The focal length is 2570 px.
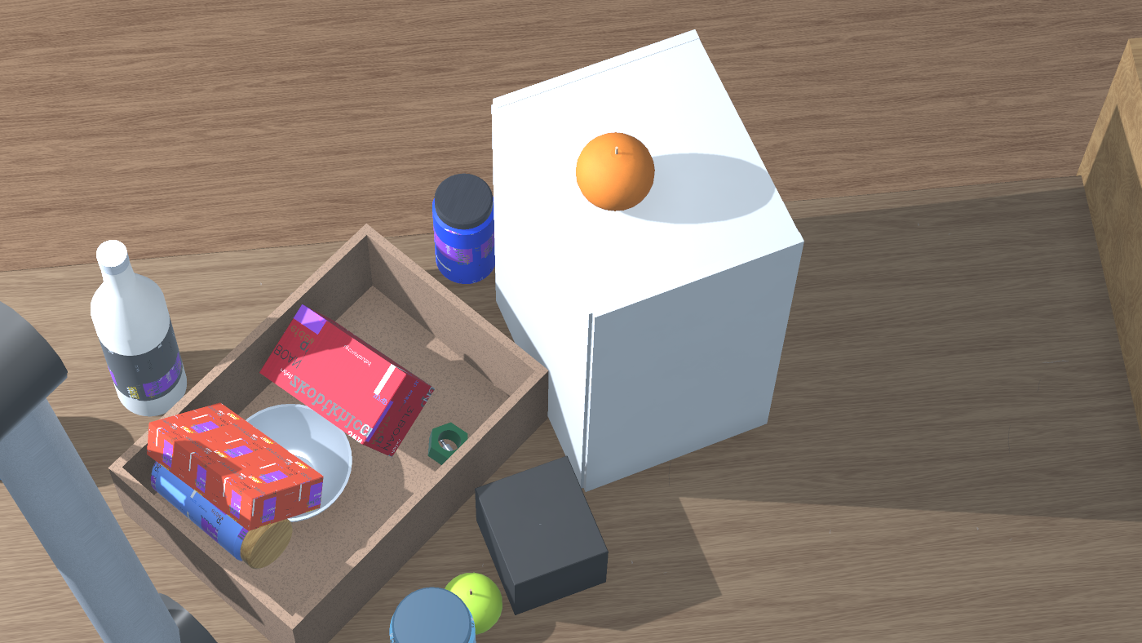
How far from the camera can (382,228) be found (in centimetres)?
381.4

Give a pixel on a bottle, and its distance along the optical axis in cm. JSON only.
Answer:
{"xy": [136, 335], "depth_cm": 259.3}

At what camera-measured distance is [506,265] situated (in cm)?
268.6

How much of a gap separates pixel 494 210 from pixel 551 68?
133.2 cm

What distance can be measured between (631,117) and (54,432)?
0.64m

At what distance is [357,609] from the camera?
265.7 centimetres

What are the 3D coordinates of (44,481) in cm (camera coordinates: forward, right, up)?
(219.1, -45.0, -13.7)

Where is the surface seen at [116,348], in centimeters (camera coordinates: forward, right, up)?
(261.7, -46.4, -2.8)

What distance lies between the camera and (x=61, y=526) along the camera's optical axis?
2.25 m

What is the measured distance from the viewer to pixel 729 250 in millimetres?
2393

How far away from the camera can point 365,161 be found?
12.681ft

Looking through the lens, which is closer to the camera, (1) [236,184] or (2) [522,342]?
(2) [522,342]

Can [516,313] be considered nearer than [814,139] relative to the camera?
Yes

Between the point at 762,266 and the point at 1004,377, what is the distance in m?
0.50

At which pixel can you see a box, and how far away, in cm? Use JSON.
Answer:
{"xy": [541, 534], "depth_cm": 261.2}

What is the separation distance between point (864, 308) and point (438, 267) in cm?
47.2

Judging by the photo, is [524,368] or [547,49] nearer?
[524,368]

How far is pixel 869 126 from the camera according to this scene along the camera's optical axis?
3.91 m

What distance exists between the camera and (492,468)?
107.17 inches
